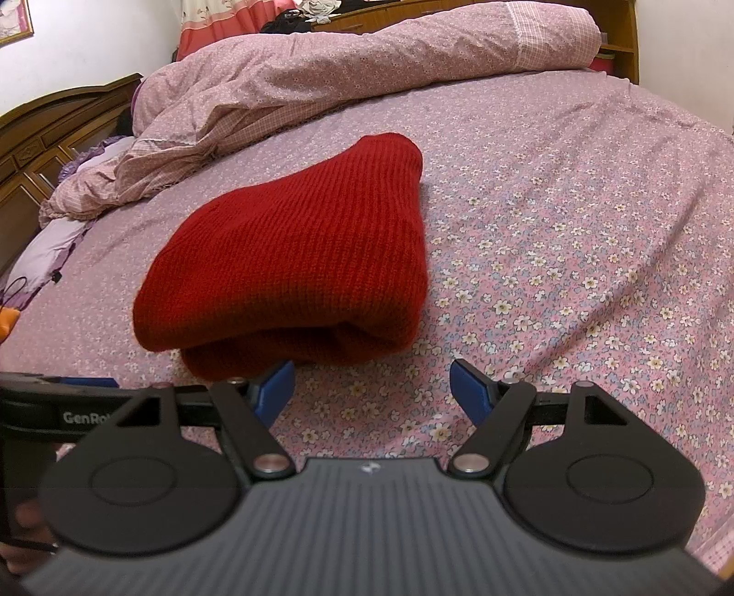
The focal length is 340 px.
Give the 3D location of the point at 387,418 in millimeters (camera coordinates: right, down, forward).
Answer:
(10, 87, 209)

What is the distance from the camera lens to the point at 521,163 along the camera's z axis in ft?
1.12

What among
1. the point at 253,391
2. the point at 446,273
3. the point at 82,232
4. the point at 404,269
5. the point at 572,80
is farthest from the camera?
the point at 82,232

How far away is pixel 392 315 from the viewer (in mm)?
174

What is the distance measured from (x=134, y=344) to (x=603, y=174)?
0.54m

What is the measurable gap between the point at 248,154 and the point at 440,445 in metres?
0.69

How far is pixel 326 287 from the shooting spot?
6.68 inches

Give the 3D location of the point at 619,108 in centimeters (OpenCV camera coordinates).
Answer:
(40.0, -28.4, 39.1)

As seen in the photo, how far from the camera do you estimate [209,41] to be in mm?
1909

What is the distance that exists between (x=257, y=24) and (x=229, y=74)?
5.276ft

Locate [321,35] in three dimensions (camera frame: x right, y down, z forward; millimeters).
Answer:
(-217, -1054, 1163)

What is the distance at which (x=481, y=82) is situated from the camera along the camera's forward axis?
25.33 inches

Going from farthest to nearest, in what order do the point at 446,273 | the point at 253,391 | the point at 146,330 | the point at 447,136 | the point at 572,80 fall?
the point at 572,80
the point at 447,136
the point at 446,273
the point at 146,330
the point at 253,391

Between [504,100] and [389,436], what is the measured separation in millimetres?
587

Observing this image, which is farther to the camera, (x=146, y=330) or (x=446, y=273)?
(x=446, y=273)

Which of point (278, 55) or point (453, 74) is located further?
point (278, 55)

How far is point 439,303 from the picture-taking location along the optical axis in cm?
24.4

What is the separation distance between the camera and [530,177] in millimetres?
310

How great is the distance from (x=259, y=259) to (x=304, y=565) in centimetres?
17.3

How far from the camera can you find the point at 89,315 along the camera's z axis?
380 millimetres

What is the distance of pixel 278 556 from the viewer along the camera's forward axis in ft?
0.11

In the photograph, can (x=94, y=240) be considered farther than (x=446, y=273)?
Yes

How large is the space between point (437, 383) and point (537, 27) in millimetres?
882
